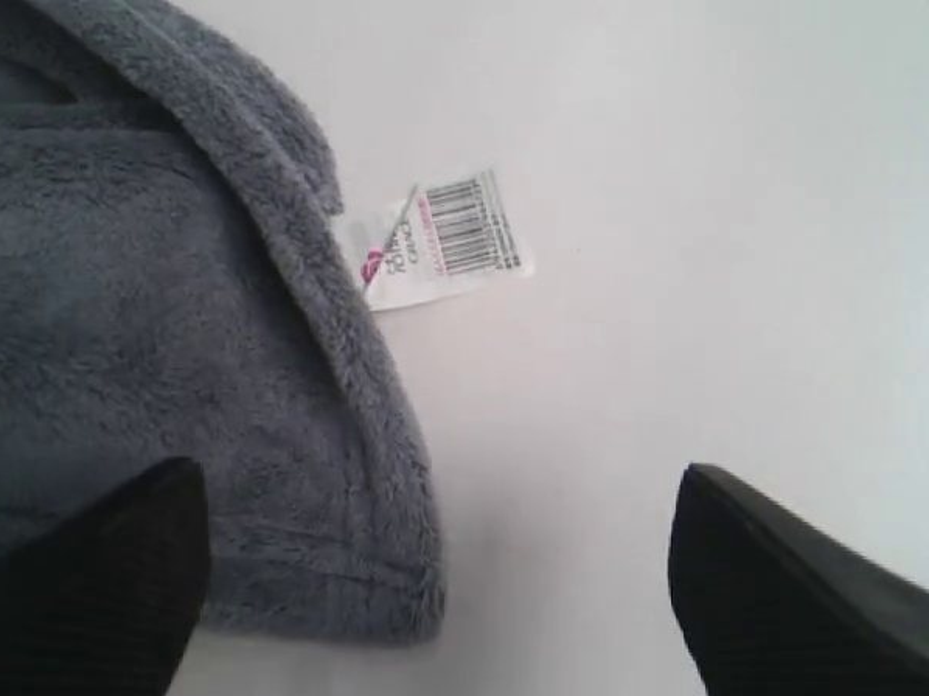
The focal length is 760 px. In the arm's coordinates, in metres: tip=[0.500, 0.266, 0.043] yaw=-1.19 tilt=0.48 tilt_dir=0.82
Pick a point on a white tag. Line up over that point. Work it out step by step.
White tag: pixel (437, 244)
Where the gripper would land: (485, 506)
Error right in the picture ≈ -0.013 m
Error up in the picture ≈ 0.062 m
Picture right, in the arm's axes = (cos(yaw), sin(yaw)) = (cos(-1.19), sin(-1.19)) = (0.372, -0.928)
Picture up, in the arm's axes = (-sin(yaw), cos(yaw)) = (0.928, 0.372)
Move = error right · picture right + error up · picture up = -0.013 · (0.372, -0.928) + 0.062 · (0.928, 0.372) = (0.053, 0.035) m
New position = tip + move = (0.500, 0.266) + (0.053, 0.035) = (0.553, 0.301) m
Length of the move = √(0.053² + 0.035²) = 0.064 m
Lined up before the move (within 0.02 m)? 0.064 ≥ 0.02, so no
